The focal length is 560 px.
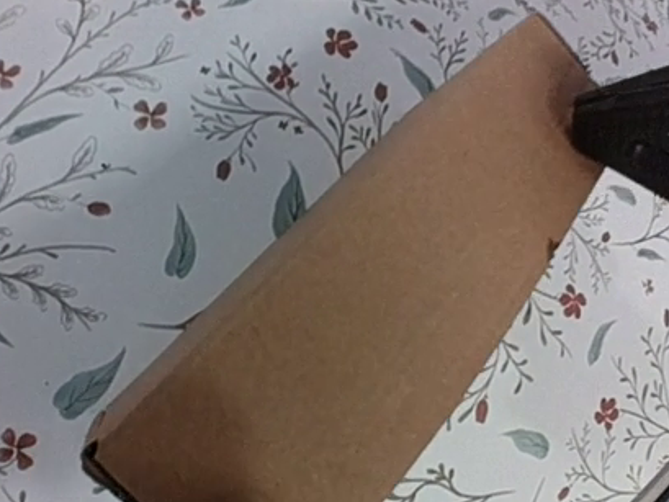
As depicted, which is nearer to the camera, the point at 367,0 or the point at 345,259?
the point at 345,259

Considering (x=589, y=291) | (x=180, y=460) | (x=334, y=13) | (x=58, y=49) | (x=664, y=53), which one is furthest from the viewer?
(x=664, y=53)

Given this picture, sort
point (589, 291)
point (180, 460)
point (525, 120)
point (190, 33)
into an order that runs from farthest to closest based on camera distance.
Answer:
point (589, 291)
point (190, 33)
point (525, 120)
point (180, 460)

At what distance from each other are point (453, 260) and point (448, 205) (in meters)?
0.014

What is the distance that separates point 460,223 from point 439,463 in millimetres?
131

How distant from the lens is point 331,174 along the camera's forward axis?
227 mm

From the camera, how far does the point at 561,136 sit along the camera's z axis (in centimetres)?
15.4

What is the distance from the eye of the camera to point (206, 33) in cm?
21.8

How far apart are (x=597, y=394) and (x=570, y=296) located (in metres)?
0.054

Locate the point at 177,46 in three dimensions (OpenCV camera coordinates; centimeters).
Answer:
(-6.3, -8.5, 21.2)

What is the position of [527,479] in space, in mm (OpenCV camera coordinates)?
(92, 105, 236)

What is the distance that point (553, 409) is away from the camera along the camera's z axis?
0.816 feet

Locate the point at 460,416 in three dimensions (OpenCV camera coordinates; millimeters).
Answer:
(55, 70, 228)

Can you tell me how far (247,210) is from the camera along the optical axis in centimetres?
21.0

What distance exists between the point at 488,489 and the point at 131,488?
0.602ft

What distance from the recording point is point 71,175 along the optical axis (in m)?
0.186

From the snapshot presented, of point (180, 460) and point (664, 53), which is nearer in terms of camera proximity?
point (180, 460)

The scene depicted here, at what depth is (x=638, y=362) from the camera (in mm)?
279

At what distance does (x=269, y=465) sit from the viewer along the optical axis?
0.326 ft

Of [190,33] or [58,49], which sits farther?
[190,33]

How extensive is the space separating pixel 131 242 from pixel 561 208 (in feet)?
0.470

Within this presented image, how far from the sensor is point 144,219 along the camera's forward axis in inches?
7.64
